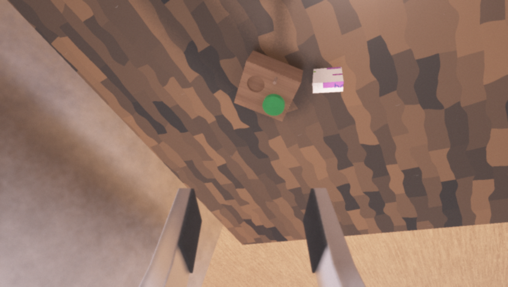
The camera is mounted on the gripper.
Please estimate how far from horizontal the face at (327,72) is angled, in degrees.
90
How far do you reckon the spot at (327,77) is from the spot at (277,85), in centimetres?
8
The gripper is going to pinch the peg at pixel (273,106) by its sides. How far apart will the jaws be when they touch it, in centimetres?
4
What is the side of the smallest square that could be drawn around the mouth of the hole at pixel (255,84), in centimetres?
3
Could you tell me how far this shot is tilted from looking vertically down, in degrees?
41
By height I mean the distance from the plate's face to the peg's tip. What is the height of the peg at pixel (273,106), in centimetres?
1
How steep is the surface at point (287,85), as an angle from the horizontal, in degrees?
0
